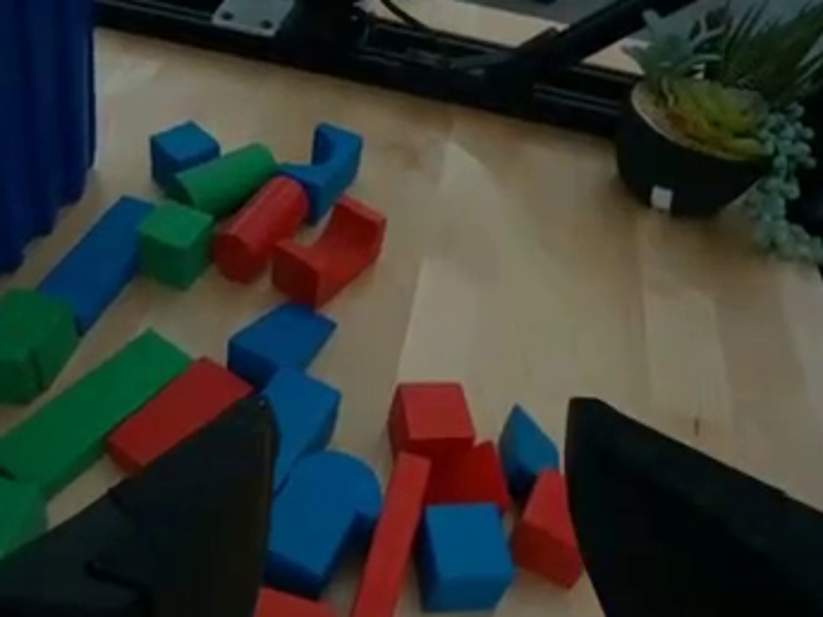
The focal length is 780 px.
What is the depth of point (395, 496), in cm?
30.0
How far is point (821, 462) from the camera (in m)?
0.379
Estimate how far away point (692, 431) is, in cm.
38.2
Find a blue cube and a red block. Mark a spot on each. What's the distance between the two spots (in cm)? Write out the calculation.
Blue cube: pixel (462, 548), depth ~ 28.8 cm
Red block: pixel (209, 388), depth ~ 34.2 cm
Offset in the image plane ~ 11.7 cm
Depth offset = 34.2 - 28.8 = 5.4 cm
Straight-line distance = sqrt(offset in the image plane**2 + depth offset**2) = sqrt(11.7**2 + 5.4**2) = 12.9 cm
